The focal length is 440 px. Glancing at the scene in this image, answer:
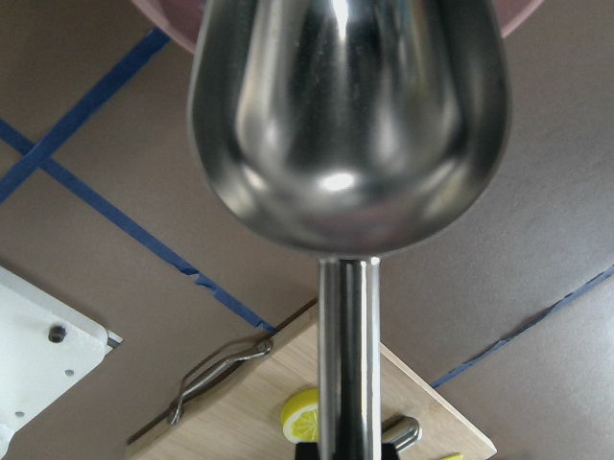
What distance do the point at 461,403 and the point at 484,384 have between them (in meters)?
0.033

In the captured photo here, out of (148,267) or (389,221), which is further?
(148,267)

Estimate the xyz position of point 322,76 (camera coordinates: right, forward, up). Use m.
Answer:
(0.003, 0.090, 0.031)

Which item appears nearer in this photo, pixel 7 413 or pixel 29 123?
pixel 29 123

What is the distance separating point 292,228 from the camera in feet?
0.331

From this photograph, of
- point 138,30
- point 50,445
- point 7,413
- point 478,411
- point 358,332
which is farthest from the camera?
point 478,411

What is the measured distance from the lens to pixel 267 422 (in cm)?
39.9

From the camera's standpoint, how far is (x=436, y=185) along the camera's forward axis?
99 mm

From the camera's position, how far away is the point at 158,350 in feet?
1.161

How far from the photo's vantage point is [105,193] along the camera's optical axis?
278mm

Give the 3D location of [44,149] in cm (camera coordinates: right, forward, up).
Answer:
(-15.4, 25.8, 4.6)

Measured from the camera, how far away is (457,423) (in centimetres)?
46.5

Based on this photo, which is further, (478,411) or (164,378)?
(478,411)

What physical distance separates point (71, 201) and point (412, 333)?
0.294 metres

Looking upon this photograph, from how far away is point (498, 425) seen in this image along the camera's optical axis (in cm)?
51.4

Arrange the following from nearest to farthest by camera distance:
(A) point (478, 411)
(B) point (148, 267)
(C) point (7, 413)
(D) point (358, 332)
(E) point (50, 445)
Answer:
(D) point (358, 332) < (B) point (148, 267) < (C) point (7, 413) < (E) point (50, 445) < (A) point (478, 411)

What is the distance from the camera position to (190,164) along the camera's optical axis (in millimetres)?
280

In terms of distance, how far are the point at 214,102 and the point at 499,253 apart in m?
0.328

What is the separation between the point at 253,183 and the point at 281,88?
0.022 m

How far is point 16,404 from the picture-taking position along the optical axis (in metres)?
0.337

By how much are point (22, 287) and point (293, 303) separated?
0.621ft

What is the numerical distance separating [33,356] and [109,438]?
0.416ft

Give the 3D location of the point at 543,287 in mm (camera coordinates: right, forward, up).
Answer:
(215, 405, -53)
